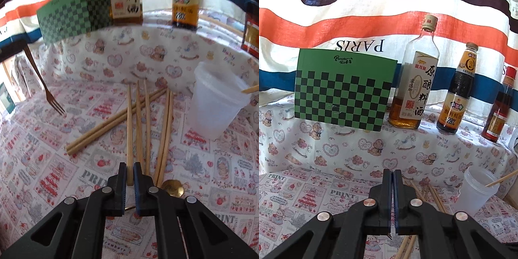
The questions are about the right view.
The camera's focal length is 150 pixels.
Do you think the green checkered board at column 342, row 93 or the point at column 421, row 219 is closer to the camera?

point at column 421, row 219

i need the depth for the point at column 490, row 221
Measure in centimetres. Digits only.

26.1

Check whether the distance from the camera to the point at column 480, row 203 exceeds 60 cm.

No.

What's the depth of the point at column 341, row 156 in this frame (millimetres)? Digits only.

303

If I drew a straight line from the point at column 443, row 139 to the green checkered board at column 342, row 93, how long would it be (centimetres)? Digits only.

23.6

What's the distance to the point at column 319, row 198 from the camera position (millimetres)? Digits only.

253

